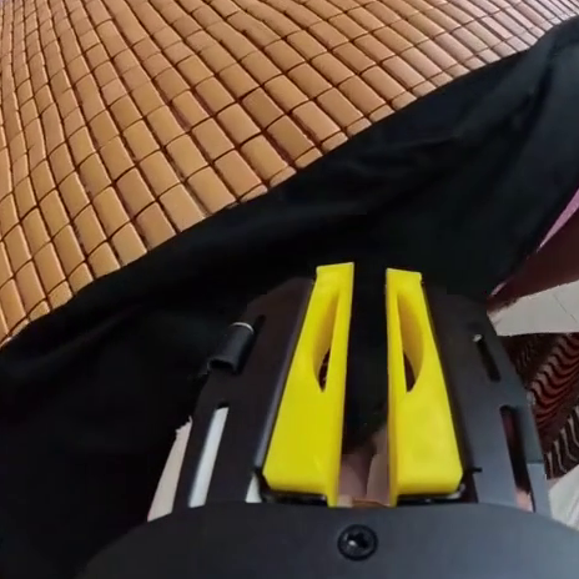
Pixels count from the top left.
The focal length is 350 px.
- Looking at this photo, what's the depth of the spot at (97, 388)? Tell me briefly.
- Its depth is about 23.7 centimeters.
- Tell me the distance between the spot at (467, 74) and the spot at (150, 427). Tell me briefly.
- They're about 39.1 centimeters apart.
- How far away from the viewer does the spot at (159, 241) sit? Tell me briefly.
- The spot at (159, 241) sits about 26.4 centimeters away.
